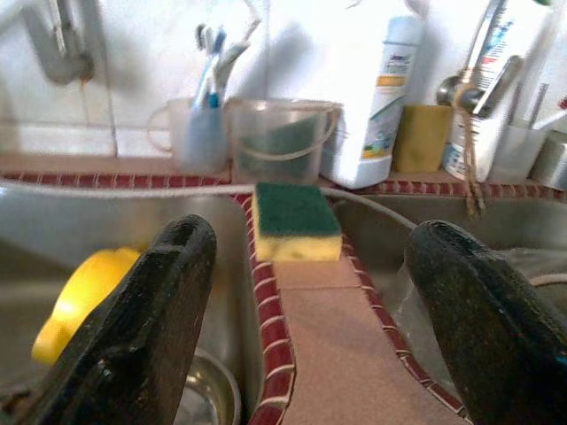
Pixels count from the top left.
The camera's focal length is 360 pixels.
Between the green-and-yellow rectangular sponge near column 294, row 222 and pixel column 305, row 104, the nearer to the camera turns out to be the green-and-yellow rectangular sponge near column 294, row 222.
Between the terracotta tiled divider near column 337, row 355 and pixel column 525, row 231, the nearer to the camera turns out to be the terracotta tiled divider near column 337, row 355.
Between pixel column 465, row 213 and pixel column 213, row 130, the nearer to the camera turns out to be pixel column 213, row 130.
The depth of pixel column 524, row 163 is 478 mm.
